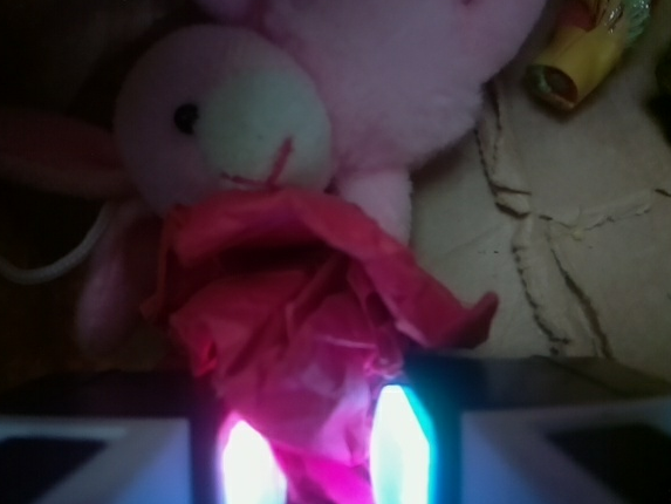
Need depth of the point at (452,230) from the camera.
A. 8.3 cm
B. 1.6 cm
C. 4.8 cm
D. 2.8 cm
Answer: A
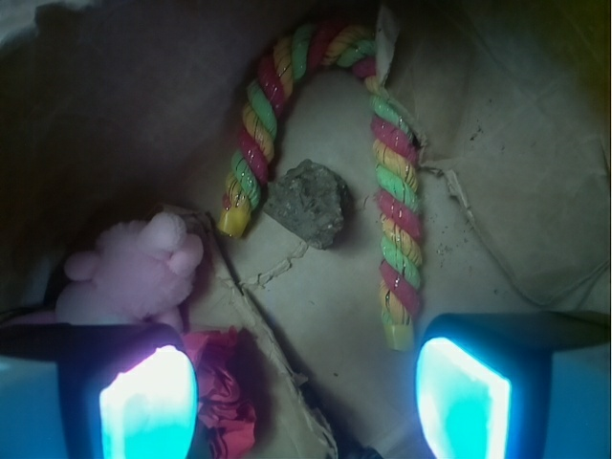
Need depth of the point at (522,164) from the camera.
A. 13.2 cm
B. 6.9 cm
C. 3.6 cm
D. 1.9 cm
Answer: A
